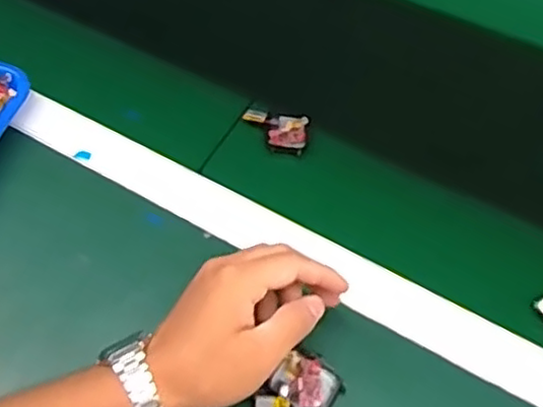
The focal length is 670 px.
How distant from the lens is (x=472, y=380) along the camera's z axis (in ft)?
1.528

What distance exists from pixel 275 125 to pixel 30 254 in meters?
0.227

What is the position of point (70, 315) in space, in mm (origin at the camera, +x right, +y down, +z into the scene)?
(-149, 81, 484)

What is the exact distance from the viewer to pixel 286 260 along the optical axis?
1.343 ft

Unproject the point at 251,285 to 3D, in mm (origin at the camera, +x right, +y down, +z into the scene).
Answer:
(-14, 47, 396)

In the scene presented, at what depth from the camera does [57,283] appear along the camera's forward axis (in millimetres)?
493

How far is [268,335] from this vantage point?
396 mm

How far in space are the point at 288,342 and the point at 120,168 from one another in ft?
0.727

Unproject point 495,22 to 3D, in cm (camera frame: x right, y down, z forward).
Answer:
(34.4, -28.5, 105.9)

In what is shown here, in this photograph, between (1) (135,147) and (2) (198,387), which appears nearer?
(2) (198,387)

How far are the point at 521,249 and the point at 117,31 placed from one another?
3.104 feet

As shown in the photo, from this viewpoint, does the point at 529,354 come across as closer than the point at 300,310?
No

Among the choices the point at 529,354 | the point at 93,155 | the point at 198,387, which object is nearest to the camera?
the point at 198,387

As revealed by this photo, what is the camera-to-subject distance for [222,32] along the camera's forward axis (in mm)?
1291

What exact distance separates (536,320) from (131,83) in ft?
1.508

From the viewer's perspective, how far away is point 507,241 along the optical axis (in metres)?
0.517

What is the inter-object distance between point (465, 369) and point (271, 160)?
0.701 feet

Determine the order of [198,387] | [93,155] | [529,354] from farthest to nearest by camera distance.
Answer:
[93,155] → [529,354] → [198,387]

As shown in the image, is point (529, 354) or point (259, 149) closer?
point (529, 354)

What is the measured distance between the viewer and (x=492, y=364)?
1.541 ft

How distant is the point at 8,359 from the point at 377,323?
25.7cm

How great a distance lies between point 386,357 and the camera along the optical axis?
467mm

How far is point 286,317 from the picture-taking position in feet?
1.340
